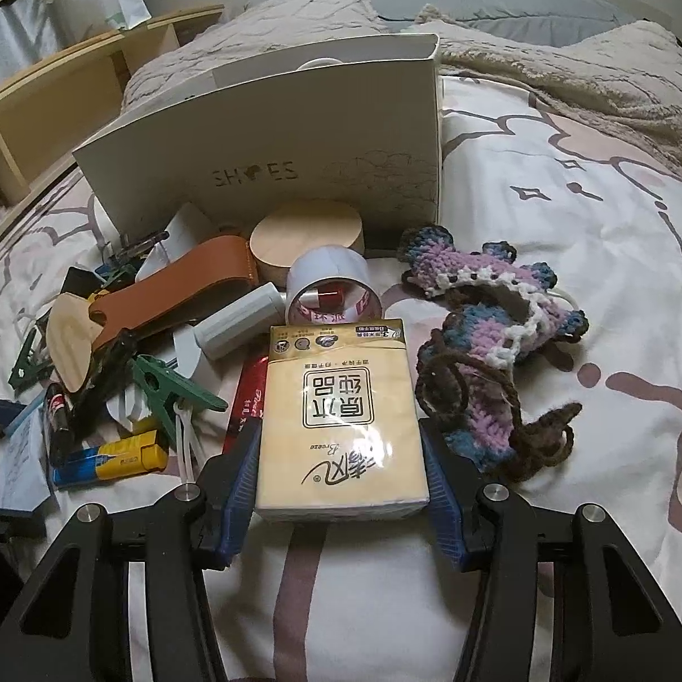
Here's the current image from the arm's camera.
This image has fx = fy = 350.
### what is distance of the white cardboard box to the camera
Measure in centimetres.
18.2

### How wide do my fingers need to spread to hold the yellow tissue pack (centimetres)?
5.0

### Tell me: the tape roll near [330, 268] or the brown leather case, which is nearer the camera?
tape roll

### What's the distance from my viewpoint to the yellow tissue pack (centimetres)?
10.3

